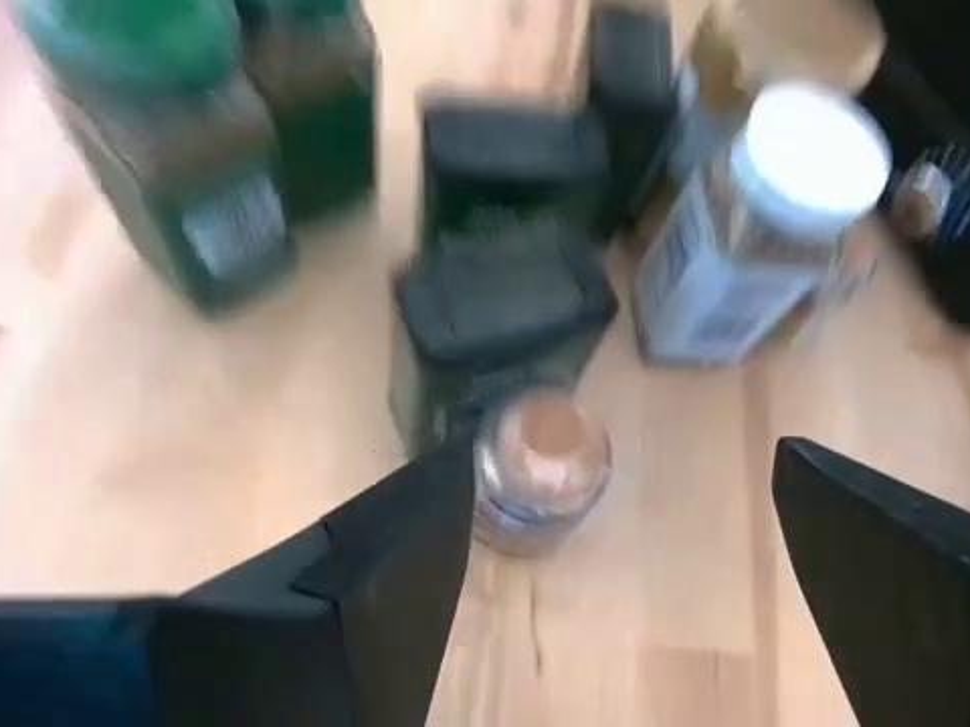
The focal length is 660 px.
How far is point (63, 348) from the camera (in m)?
0.21
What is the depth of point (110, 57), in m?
0.15
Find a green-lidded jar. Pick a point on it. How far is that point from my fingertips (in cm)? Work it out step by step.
Where the fingertips would meet: pixel (630, 473), depth ≈ 10.9 cm
Green-lidded jar: pixel (162, 110), depth ≈ 16.0 cm
Forward = object depth - fingertip depth = 16.0 - 10.9 = 5.1 cm
Right of the fingertips ≈ -11.0 cm
Down from the fingertips ≈ -8.0 cm
Total distance = √(forward² + right² + down²) = √(5.1² + (-11.0)² + (-8.0)²) = 14.5 cm
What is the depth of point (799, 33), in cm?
20.6
